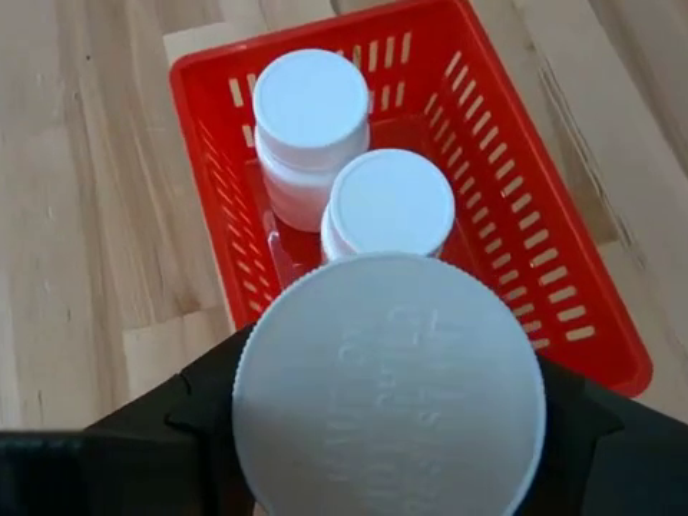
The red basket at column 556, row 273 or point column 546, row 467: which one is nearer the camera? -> point column 546, row 467
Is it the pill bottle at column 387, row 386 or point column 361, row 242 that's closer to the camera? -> the pill bottle at column 387, row 386
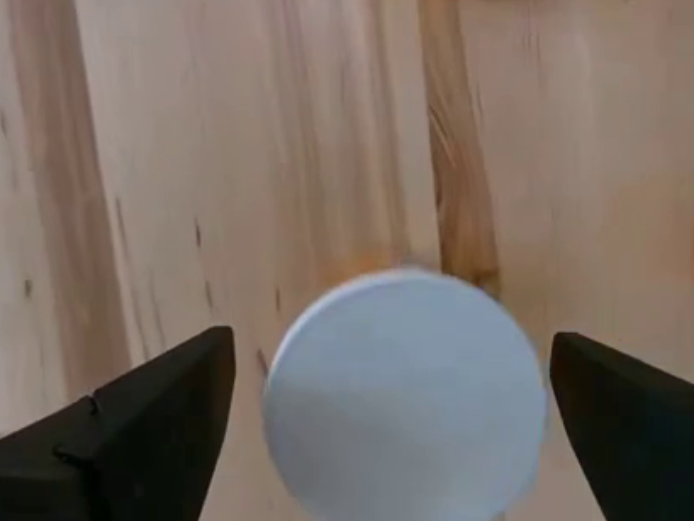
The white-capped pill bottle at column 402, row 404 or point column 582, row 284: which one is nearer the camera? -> the white-capped pill bottle at column 402, row 404
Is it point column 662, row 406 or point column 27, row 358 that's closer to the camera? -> point column 662, row 406
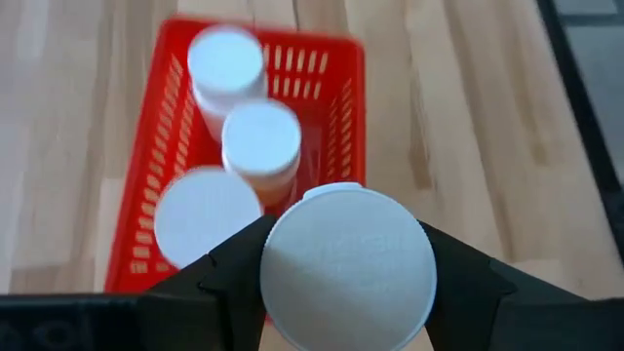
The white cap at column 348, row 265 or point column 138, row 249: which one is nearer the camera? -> the white cap at column 348, row 265
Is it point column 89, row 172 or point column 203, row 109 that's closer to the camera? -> point column 203, row 109
